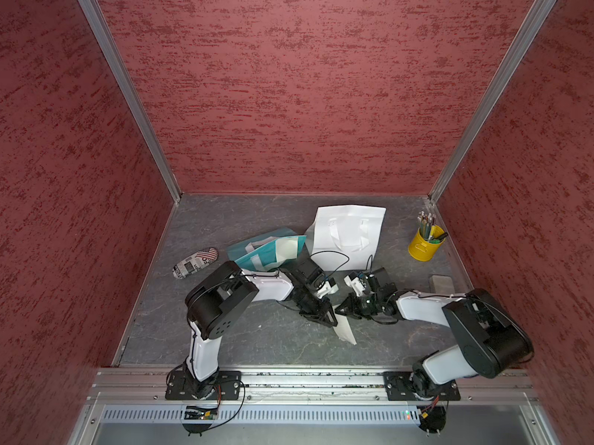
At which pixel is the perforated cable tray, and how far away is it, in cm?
(108, 415), 71.5 cm
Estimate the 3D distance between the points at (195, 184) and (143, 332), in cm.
64.6
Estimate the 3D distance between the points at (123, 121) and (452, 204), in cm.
128.4
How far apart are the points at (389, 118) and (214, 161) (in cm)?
70.6
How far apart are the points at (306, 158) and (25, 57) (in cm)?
82.1
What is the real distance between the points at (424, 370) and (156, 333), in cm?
77.3
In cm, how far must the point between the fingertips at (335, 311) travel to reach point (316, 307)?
12.5
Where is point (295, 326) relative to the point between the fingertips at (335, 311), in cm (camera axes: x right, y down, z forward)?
-13.1, 4.0, -2.3
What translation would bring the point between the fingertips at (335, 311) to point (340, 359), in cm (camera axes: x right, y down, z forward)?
0.4, 11.4, -8.4
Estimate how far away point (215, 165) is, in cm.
113.8
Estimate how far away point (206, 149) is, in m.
1.080
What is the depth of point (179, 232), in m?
1.108
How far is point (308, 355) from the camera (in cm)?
81.1
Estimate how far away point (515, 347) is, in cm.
45.1
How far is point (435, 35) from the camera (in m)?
0.771
